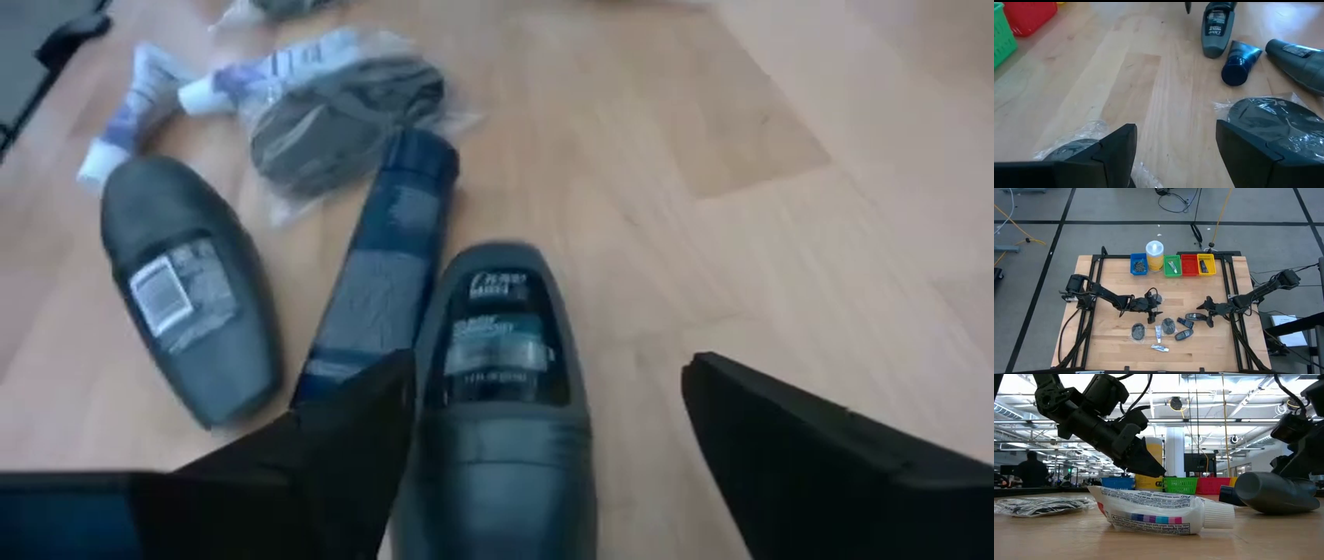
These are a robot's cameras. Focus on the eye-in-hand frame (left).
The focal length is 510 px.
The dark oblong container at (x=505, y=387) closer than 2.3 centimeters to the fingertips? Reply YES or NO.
YES.
